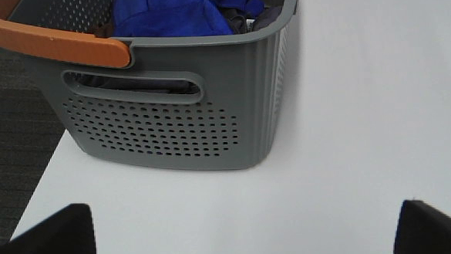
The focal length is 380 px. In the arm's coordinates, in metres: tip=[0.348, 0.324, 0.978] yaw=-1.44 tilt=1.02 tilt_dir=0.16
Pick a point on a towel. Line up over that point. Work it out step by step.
Towel: at (173, 0)
Spot straight below the gripper: below the picture
Offset right in the picture ≈ -0.097 m
Offset up in the picture ≈ 0.396 m
Picture right, in the arm's axes = (cos(yaw), sin(yaw)) = (cos(-1.44), sin(-1.44)) = (0.130, -0.991)
Picture up, in the arm's axes = (-sin(yaw), cos(yaw)) = (0.991, 0.130)
Move = offset right * picture right + offset up * picture up = -0.097 * (0.130, -0.991) + 0.396 * (0.991, 0.130) = (0.380, 0.148) m
Goal = tip + move = (0.348, 0.324) + (0.380, 0.148) = (0.728, 0.472) m
Length of the move = sqrt(0.380^2 + 0.148^2) = 0.408 m
Lined up already (within 0.02 m)? 0.408 >= 0.02, so no
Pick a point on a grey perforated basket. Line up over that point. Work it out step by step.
Grey perforated basket: at (178, 115)
Spot straight below the gripper: below the picture
Offset right in the picture ≈ -0.064 m
Offset up in the picture ≈ 0.174 m
Picture right, in the arm's axes = (cos(yaw), sin(yaw)) = (cos(-1.44), sin(-1.44)) = (0.130, -0.991)
Picture up, in the arm's axes = (-sin(yaw), cos(yaw)) = (0.991, 0.130)
Move = offset right * picture right + offset up * picture up = -0.064 * (0.130, -0.991) + 0.174 * (0.991, 0.130) = (0.164, 0.086) m
Goal = tip + move = (0.348, 0.324) + (0.164, 0.086) = (0.512, 0.410) m
Length of the move = sqrt(0.164^2 + 0.086^2) = 0.185 m
Lined up already (within 0.02 m)? 0.185 >= 0.02, so no
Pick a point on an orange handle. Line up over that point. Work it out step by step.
Orange handle: at (70, 42)
Spot straight below the gripper: below the picture
Offset right in the picture ≈ -0.130 m
Offset up in the picture ≈ 0.176 m
Picture right, in the arm's axes = (cos(yaw), sin(yaw)) = (cos(-1.44), sin(-1.44)) = (0.130, -0.991)
Picture up, in the arm's axes = (-sin(yaw), cos(yaw)) = (0.991, 0.130)
Move = offset right * picture right + offset up * picture up = -0.130 * (0.130, -0.991) + 0.176 * (0.991, 0.130) = (0.158, 0.152) m
Goal = tip + move = (0.348, 0.324) + (0.158, 0.152) = (0.506, 0.476) m
Length of the move = sqrt(0.158^2 + 0.152^2) = 0.219 m
Lined up already (within 0.02 m)? 0.219 >= 0.02, so no
